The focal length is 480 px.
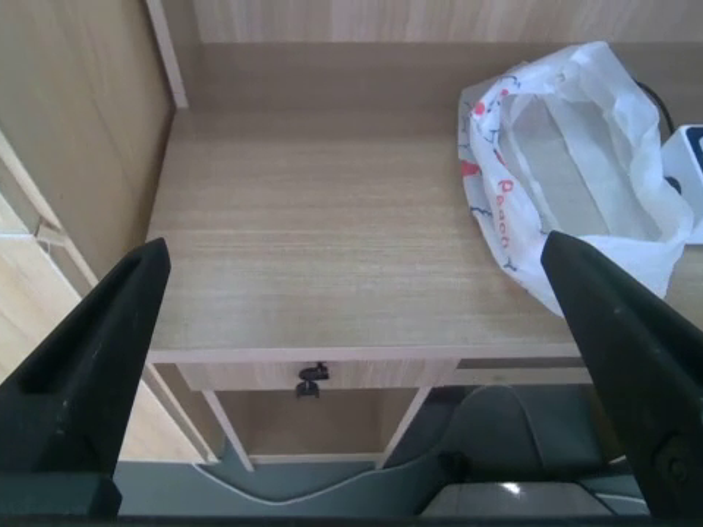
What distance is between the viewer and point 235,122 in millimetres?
567

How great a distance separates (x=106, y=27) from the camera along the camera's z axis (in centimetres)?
40.6

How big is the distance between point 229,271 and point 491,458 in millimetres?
822

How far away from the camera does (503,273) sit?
473mm

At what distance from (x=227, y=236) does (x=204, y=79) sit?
25.8 centimetres

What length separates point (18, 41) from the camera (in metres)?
0.29

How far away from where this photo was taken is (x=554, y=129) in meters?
0.59

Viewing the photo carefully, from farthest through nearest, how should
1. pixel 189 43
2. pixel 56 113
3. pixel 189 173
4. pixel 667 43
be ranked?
pixel 667 43 > pixel 189 43 > pixel 189 173 > pixel 56 113

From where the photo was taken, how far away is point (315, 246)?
0.47m

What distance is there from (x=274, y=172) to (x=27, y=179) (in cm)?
26.0

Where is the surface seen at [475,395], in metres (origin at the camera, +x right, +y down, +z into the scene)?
(0.277, 0.301, 1.115)

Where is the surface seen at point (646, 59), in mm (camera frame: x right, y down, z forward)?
(402, -280, 703)

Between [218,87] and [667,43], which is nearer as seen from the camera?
[218,87]

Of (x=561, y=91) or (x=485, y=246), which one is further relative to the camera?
(x=561, y=91)

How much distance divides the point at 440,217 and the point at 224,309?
23.7 cm

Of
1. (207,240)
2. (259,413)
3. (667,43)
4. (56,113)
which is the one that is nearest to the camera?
(56,113)

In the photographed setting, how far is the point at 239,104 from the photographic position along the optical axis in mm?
585

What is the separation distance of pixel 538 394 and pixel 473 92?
0.80 m

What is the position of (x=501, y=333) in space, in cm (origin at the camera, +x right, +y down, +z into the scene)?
(13.0, 6.1, 43.5)

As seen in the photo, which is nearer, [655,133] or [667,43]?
[655,133]

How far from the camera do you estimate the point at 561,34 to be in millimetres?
694

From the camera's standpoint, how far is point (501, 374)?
21.02 inches

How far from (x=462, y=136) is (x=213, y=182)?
27.9 centimetres
